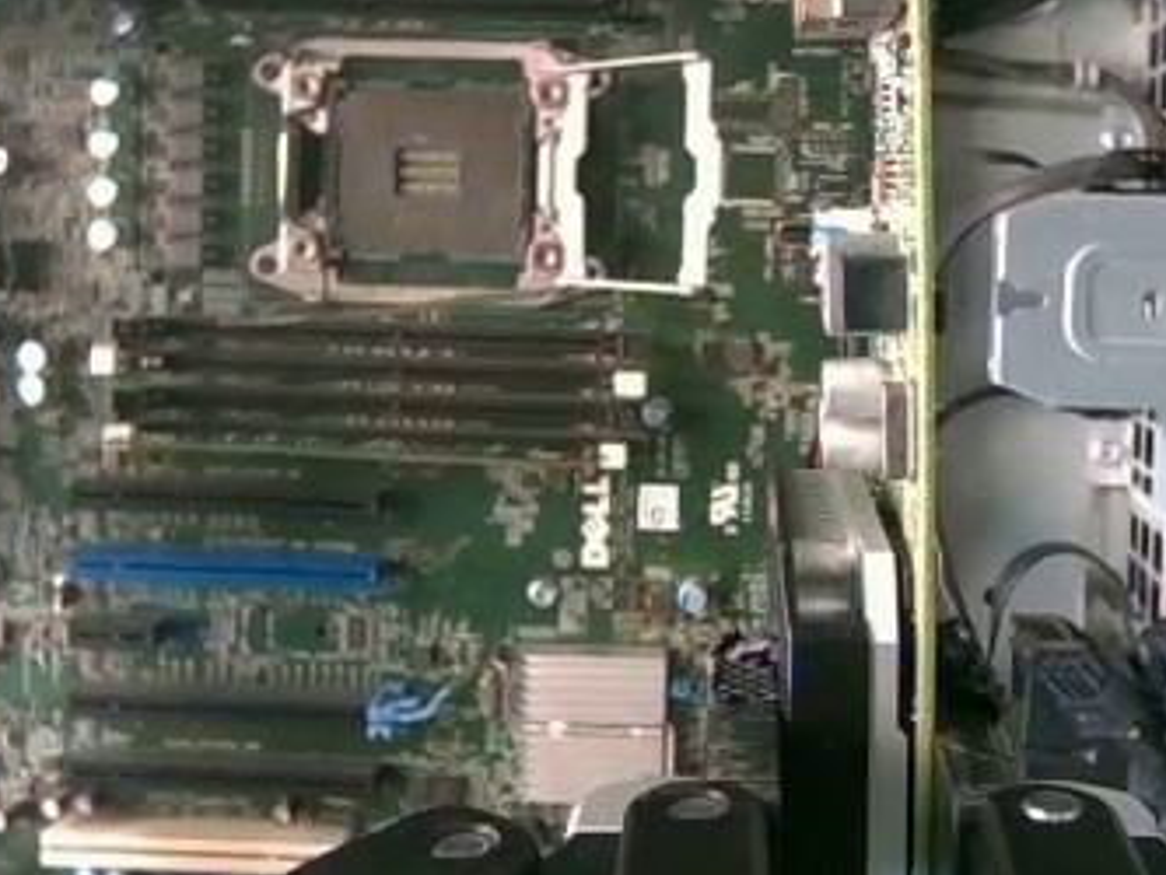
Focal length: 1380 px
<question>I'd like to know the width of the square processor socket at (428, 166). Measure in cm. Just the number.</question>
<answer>5.7</answer>
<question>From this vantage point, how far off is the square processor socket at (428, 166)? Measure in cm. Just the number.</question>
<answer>39.3</answer>
